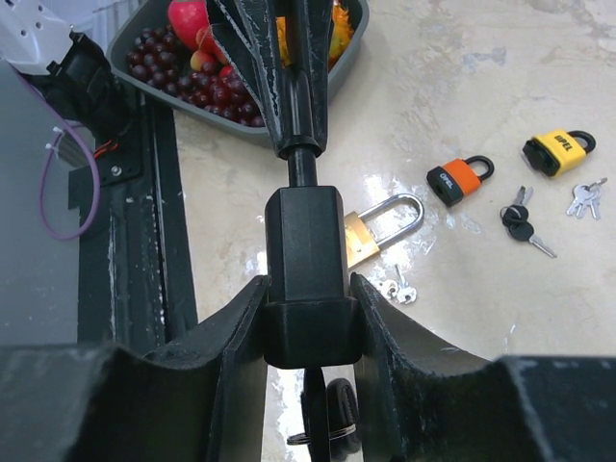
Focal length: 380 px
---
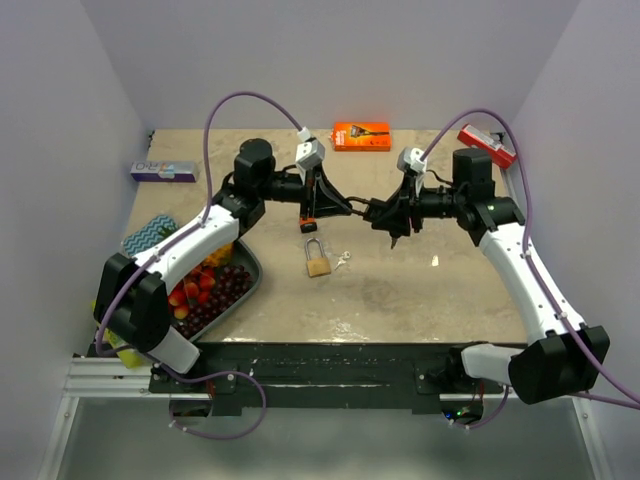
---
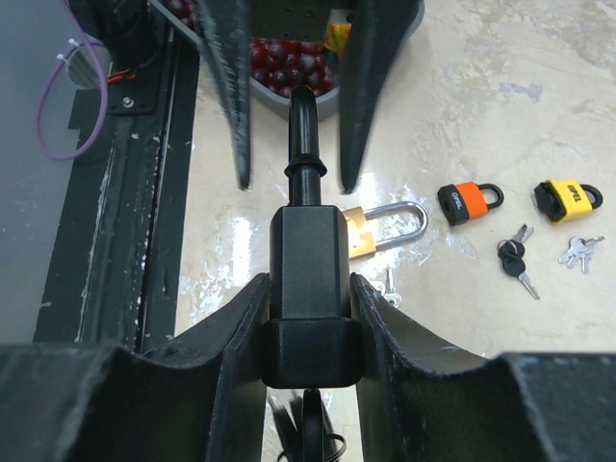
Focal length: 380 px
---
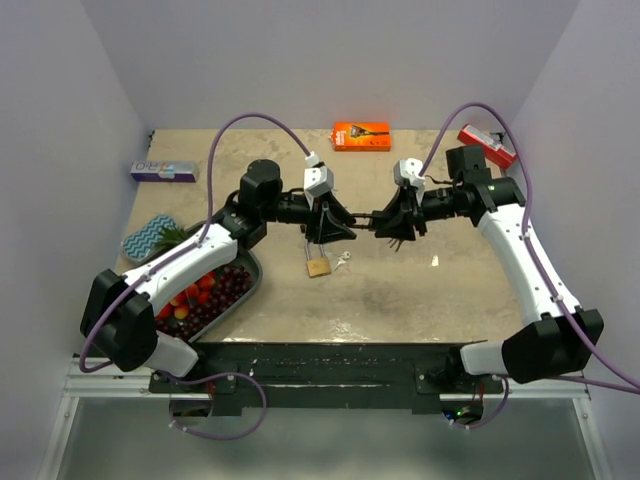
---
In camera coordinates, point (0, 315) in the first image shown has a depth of 19.1 inches.
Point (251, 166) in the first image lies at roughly 19.8 inches from the camera.
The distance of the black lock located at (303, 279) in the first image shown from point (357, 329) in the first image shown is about 0.9 inches.
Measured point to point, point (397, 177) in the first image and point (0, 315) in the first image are 21.1 inches apart.
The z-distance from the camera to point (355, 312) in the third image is 5.0 inches.
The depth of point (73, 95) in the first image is 18.0 inches.
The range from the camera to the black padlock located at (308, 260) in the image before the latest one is 4.2 inches.
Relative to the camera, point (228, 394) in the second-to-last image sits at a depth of 2.8 inches.
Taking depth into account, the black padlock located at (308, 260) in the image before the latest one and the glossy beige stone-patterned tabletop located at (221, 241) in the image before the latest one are 13.9 inches apart.
